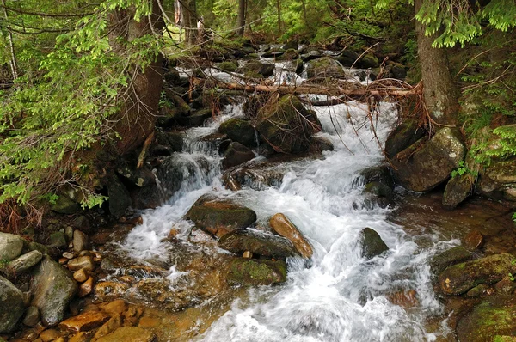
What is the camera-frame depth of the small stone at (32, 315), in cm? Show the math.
Opposite edges: (31, 305), (31, 327)
Physical size across the view ≈ 31.1 cm
Apparent size = 327 - 305 = 22 px
Focal length ≈ 340 px
Depth = focal length · physical size / apparent size = 340 · 31.1 / 22 = 480.6 cm
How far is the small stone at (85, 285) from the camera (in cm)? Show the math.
Opposite edges: (78, 294), (93, 280)
Physical size across the view ≈ 34.2 cm
Apparent size = √((93 - 78)² + (294 - 280)²) = 21 px
Depth = focal length · physical size / apparent size = 340 · 34.2 / 21 = 553.7 cm
